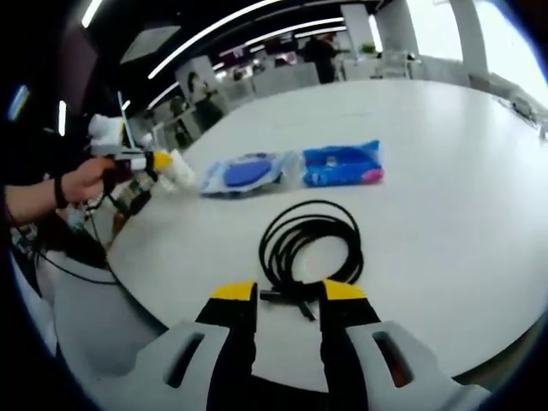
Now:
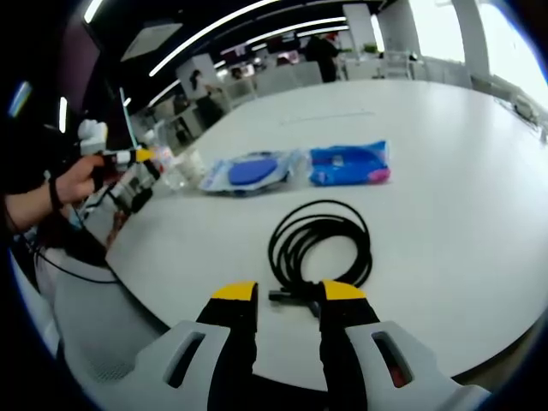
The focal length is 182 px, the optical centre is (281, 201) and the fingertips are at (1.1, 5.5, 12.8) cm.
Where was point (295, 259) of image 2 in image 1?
[287, 259]
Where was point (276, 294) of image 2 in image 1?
[267, 294]
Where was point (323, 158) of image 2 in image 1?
[316, 159]
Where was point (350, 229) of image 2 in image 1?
[342, 229]
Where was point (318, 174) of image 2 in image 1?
[312, 175]
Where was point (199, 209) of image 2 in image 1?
[195, 211]
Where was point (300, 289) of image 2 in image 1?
[290, 289]
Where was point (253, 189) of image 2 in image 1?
[247, 190]
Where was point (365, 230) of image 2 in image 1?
[355, 230]
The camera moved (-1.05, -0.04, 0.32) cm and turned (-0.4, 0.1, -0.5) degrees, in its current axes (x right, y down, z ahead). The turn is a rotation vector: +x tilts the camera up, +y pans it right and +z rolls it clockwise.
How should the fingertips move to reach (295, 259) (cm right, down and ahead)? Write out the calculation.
Same point in image 1: (287, 259)
Lens distortion: small
Corrected for the turn = (287, 259) rotated by (0.4, -0.1, 0.5) degrees = (286, 258)
Shift in x = 286 - 295 = -9 px, too small to triangulate
Estimated depth ≈ 18.8 cm
Right of the camera ≈ 1.6 cm
Down from the camera ≈ 6.2 cm
Offset = (right, down, depth) - fingertips = (1.6, 6.2, 18.8) - (1.1, 5.5, 12.8) = (0.5, 0.7, 6.0) cm
If I closed now, would that point be between the fingertips? no
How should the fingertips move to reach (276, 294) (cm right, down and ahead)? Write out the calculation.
Same point in image 1: (267, 294)
Lens distortion: too large to triangulate
Estimated depth ≈ 15.9 cm
Right of the camera ≈ -0.4 cm
Down from the camera ≈ 9.0 cm
Offset = (right, down, depth) - fingertips = (-0.4, 9.0, 15.9) - (1.1, 5.5, 12.8) = (-1.5, 3.5, 3.1) cm
If I closed now, would that point be between the fingertips? no
